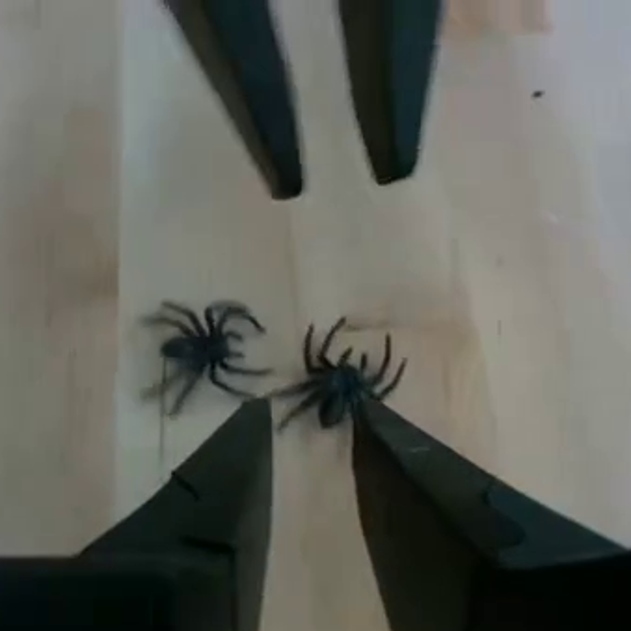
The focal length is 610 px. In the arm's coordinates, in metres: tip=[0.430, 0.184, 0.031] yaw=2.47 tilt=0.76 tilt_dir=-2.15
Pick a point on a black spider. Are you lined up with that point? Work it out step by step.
Black spider: pixel (339, 384)
Where the gripper would land if lowered vertically: (325, 470)
Gap right in the picture ≈ 0.004 m
Gap up in the picture ≈ 0.020 m
Picture right, in the arm's axes = (cos(yaw), sin(yaw)) = (cos(2.47), sin(2.47)) = (-0.783, 0.622)
Picture up, in the arm's axes = (-sin(yaw), cos(yaw)) = (-0.622, -0.783)
Move = gap right * picture right + gap up * picture up = 0.004 * (-0.783, 0.622) + 0.020 * (-0.622, -0.783) = (-0.016, -0.013) m
New position = tip + move = (0.430, 0.184) + (-0.016, -0.013) = (0.414, 0.171) m
Distance to move = sqrt((-0.016)^2 + (-0.013)^2) = 0.021 m
Lined up (within 0.02 m)? 0.021 >= 0.02, so no
